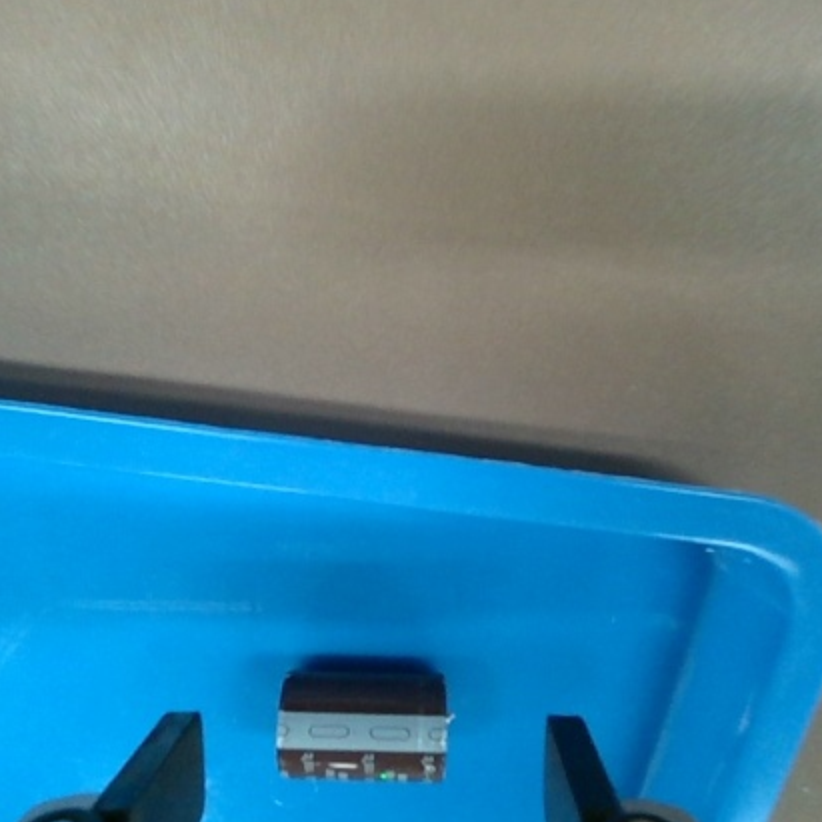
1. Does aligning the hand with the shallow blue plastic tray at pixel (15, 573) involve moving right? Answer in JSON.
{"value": false}
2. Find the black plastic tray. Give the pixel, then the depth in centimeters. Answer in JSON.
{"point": null, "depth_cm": null}
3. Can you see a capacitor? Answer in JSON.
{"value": true}
